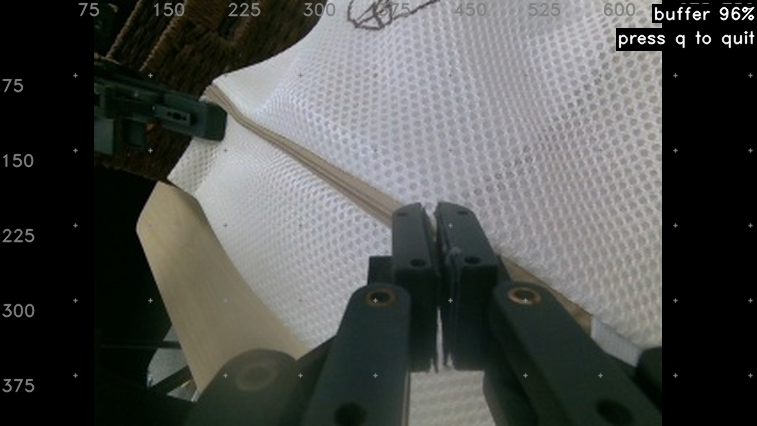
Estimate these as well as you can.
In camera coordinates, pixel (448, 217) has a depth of 3.6 inches.
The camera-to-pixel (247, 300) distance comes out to 12.5 inches.
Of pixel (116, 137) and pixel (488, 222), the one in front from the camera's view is pixel (488, 222).
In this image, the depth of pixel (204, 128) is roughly 10.8 inches.
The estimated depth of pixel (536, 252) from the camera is 4.1 inches.
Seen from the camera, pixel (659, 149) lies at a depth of 4.2 inches.
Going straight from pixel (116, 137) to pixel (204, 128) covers 2.5 inches.
